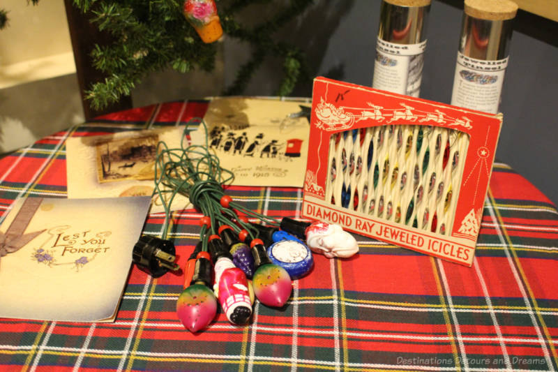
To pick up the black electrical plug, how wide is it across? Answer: 1.2in
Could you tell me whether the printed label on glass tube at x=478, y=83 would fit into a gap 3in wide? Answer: yes
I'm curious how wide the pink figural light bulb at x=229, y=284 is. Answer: 1.1in
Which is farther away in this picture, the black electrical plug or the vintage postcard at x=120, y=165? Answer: the vintage postcard
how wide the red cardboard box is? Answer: 6.5in
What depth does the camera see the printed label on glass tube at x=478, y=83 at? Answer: 29.4in
